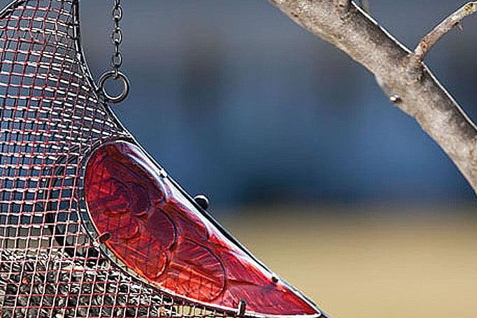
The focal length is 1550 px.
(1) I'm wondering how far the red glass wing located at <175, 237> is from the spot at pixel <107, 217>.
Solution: 1.6 inches.
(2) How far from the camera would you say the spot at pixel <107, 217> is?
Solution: 35.5 inches.
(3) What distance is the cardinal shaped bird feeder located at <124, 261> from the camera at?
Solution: 35.2 inches.
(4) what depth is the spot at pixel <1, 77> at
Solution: 37.0 inches.
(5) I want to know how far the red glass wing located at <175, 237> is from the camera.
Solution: 35.3 inches.
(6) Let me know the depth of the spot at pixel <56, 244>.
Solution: 35.8 inches.
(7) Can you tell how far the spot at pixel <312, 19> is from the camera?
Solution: 36.3 inches.
